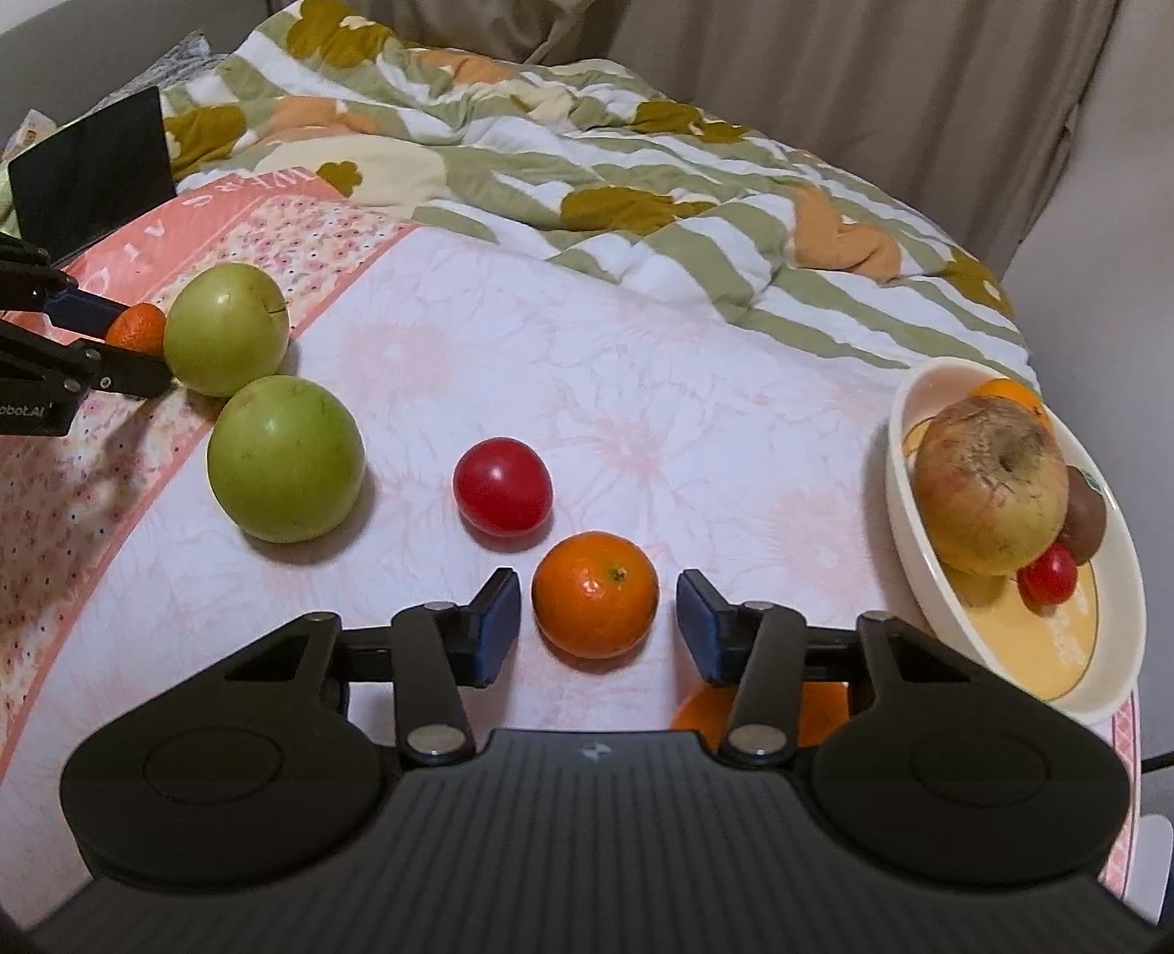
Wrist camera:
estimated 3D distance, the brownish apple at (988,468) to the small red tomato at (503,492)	17.2 centimeters.
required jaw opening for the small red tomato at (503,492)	3.1 centimeters.
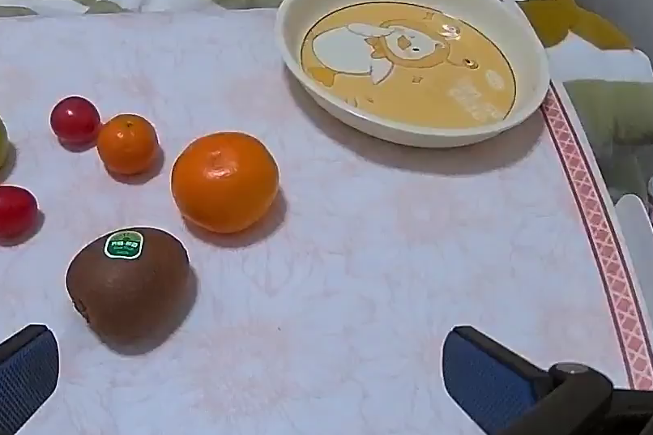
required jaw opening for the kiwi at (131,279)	6.1 centimeters.
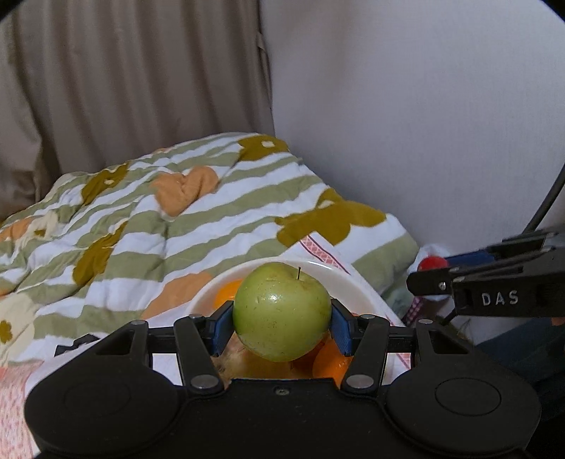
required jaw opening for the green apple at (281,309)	4.9 centimeters.
